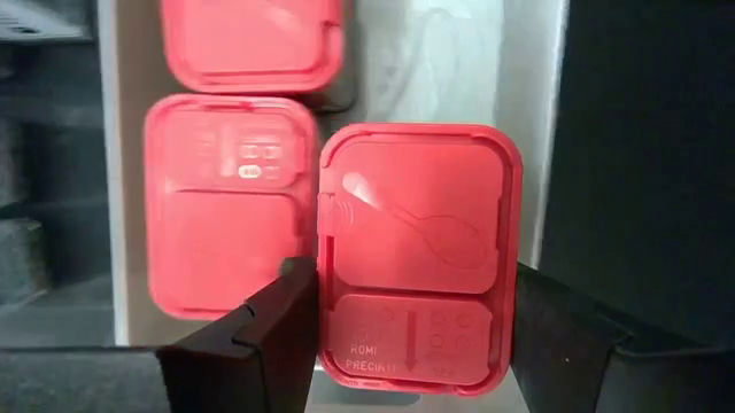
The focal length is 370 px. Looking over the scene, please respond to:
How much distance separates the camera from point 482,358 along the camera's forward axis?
8.8 centimetres

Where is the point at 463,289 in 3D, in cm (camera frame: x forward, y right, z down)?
(8.7, 2.2, 1.9)

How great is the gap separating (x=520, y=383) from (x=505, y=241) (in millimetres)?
34

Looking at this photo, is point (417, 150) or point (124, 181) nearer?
point (417, 150)

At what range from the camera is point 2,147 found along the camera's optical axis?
0.584 ft

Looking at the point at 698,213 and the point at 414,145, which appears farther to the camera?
the point at 698,213

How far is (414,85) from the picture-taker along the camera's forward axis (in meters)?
0.18

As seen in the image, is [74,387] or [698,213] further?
[698,213]

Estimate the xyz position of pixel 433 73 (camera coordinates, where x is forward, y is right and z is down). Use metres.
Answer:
(0.175, 0.029, -0.064)

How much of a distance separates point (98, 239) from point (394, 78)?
17.2 centimetres

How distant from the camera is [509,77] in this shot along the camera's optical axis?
175 mm

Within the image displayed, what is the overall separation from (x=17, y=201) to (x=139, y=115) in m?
0.12

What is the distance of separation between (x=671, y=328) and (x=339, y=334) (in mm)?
198

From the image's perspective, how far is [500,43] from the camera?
172 millimetres

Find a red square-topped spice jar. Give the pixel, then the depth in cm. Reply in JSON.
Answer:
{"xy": [419, 252], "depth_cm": 8.8}

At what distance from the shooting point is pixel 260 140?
10.1cm

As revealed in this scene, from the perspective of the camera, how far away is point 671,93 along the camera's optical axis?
0.586ft

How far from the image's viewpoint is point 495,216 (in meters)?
0.09
